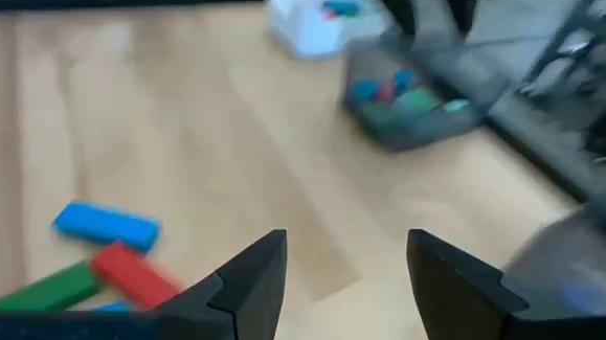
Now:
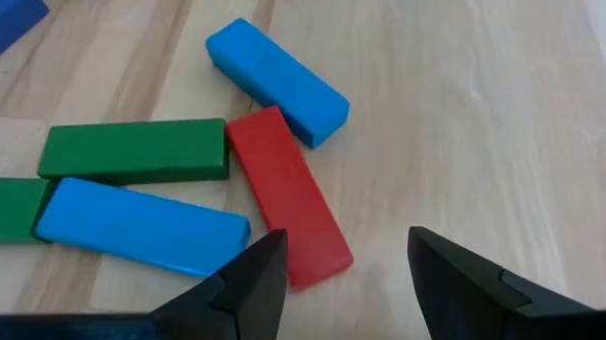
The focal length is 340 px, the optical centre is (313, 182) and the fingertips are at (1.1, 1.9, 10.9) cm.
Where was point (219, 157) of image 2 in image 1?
[94, 279]
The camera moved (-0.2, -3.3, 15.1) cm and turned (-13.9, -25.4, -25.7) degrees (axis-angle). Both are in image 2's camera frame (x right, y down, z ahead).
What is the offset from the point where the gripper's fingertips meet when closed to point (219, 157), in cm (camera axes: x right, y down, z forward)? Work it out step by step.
In image 1: (94, 279)
Lens distortion: too large to triangulate
Depth by eye ≈ 13.9 cm
Right of the camera = (x - centre x) × depth / focal length = (219 - 313) × 13.9 / 340 = -3.8 cm
Down from the camera = (y - centre y) × depth / focal length = (157 - 182) × 13.9 / 340 = -1.0 cm
From the fingertips = (right, down, depth) - fingertips = (-3.8, -1.0, 13.9) - (1.1, 1.9, 10.9) = (-4.9, -2.9, 3.0) cm
Is that point where the fingertips would close? no
